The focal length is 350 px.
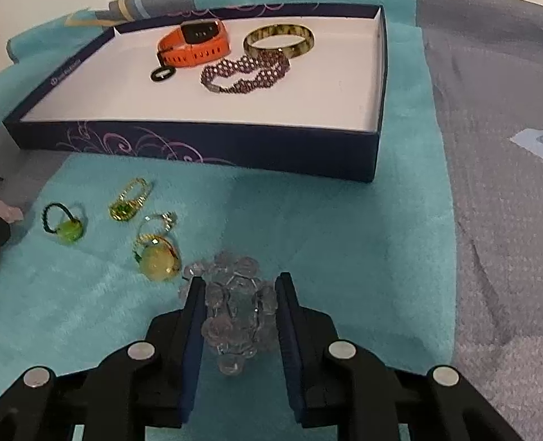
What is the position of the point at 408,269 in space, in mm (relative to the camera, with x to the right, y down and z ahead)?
(58, 21, 136)

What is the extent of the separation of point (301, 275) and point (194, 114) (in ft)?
0.464

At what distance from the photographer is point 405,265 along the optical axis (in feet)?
0.450

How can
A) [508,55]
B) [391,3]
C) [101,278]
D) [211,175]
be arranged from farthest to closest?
1. [391,3]
2. [508,55]
3. [211,175]
4. [101,278]

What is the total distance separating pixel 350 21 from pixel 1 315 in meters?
0.339

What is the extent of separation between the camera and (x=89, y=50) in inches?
11.81

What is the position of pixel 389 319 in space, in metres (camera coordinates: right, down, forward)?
(0.046, 0.038, 0.124)

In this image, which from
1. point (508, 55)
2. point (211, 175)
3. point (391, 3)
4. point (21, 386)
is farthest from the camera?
point (391, 3)

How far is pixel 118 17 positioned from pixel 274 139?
1.262ft

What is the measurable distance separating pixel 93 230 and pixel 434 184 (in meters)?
0.183

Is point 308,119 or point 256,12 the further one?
point 256,12

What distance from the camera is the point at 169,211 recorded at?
174 mm

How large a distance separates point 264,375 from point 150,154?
0.480 ft

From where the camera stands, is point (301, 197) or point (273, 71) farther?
point (273, 71)

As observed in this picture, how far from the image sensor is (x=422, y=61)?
0.231 meters

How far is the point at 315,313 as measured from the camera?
9.7 cm

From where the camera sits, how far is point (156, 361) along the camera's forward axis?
7.4 centimetres

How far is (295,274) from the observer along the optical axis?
0.143 meters

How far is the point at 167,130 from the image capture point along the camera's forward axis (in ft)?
0.581

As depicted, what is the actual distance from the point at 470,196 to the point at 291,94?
0.435ft

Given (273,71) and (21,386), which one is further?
(273,71)

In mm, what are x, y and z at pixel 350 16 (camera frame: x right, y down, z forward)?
(73, -176, 258)

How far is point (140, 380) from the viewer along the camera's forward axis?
2.73 inches
